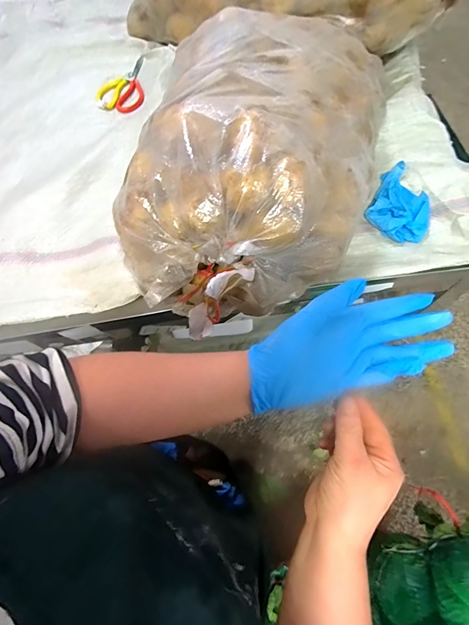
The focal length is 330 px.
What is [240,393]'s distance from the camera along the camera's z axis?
29.7 centimetres

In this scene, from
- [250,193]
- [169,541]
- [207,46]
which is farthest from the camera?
[207,46]

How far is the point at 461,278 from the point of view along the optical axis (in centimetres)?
56.9

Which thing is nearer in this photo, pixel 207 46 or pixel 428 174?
pixel 207 46

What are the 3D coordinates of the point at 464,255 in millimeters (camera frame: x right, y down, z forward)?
(378, -94, 537)

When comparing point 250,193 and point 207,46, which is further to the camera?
point 207,46

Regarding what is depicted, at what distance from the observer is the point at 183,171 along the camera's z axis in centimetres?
37.0

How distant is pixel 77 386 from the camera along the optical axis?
28.6cm

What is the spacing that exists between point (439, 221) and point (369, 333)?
1.371 feet

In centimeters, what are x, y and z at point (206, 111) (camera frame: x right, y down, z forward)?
(-3.2, -23.3, 37.9)

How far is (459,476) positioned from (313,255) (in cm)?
129.5

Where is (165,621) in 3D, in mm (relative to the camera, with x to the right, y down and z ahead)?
(-40, 179, 189)

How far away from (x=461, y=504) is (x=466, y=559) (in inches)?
28.73

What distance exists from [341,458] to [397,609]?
2.283ft

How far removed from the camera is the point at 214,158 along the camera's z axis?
0.365m

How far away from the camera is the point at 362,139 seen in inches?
19.09

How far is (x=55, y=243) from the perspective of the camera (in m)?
0.615

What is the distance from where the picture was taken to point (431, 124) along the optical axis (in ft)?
2.060

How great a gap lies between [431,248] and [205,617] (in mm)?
590

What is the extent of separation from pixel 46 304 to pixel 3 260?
12.8 cm

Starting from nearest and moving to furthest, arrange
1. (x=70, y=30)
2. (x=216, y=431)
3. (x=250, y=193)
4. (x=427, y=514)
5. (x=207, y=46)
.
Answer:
(x=250, y=193) → (x=207, y=46) → (x=70, y=30) → (x=427, y=514) → (x=216, y=431)

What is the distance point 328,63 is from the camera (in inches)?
19.02

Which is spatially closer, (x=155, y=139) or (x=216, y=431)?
(x=155, y=139)
